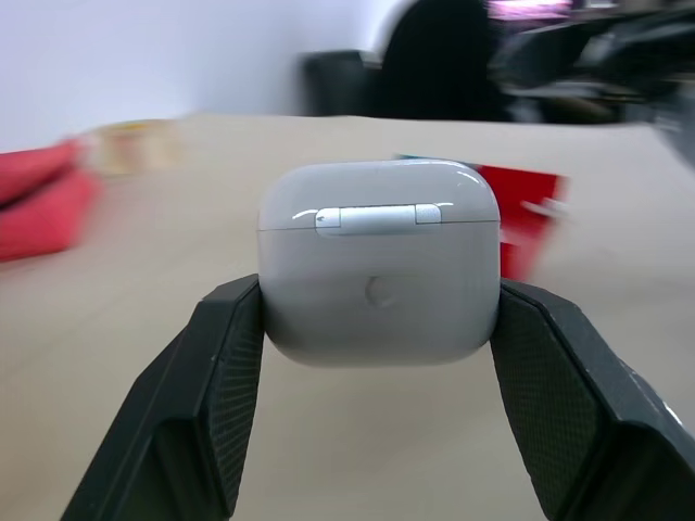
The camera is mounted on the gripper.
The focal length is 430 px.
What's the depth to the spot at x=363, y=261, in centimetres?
8.6 centimetres.
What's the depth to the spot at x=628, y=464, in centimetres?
5.9 centimetres.
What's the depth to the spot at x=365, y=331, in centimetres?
8.8 centimetres.
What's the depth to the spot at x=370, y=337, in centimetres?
8.8 centimetres.
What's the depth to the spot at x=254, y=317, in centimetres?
8.9 centimetres.
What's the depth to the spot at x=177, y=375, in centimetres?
6.3 centimetres.
